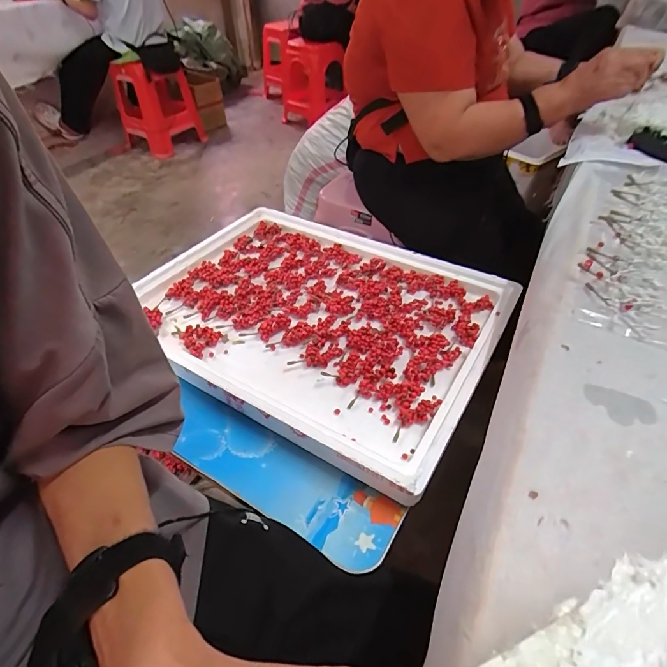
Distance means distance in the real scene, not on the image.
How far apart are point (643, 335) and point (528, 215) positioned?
2.467 ft

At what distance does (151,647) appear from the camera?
172 mm

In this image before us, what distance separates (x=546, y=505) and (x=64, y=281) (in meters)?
0.351

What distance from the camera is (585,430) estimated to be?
33.8 centimetres

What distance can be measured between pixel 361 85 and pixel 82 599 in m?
0.961

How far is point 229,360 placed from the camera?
2.111ft

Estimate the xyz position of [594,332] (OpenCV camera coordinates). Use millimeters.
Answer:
(266, -1, 415)

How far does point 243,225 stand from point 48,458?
0.735 m

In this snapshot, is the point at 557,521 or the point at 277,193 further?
the point at 277,193

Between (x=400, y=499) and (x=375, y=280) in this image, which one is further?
(x=375, y=280)

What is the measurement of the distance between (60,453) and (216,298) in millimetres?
458

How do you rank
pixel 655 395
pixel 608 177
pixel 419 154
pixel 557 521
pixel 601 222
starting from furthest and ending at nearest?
pixel 419 154 → pixel 608 177 → pixel 601 222 → pixel 655 395 → pixel 557 521

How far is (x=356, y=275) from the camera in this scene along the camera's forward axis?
0.787 meters

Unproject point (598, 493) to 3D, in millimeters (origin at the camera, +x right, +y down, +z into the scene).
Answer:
(196, 119, 301)

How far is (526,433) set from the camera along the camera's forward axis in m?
0.338

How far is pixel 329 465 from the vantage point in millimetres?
528

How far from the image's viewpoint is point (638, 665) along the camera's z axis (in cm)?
16.2

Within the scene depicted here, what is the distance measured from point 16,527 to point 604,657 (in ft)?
1.275

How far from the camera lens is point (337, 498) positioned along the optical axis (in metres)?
0.500

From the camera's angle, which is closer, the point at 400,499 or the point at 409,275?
the point at 400,499

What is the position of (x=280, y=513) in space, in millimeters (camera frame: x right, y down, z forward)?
(-63, 214, 484)

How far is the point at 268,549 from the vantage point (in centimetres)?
43.2

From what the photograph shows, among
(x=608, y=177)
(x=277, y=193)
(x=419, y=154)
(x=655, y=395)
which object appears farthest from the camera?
(x=277, y=193)
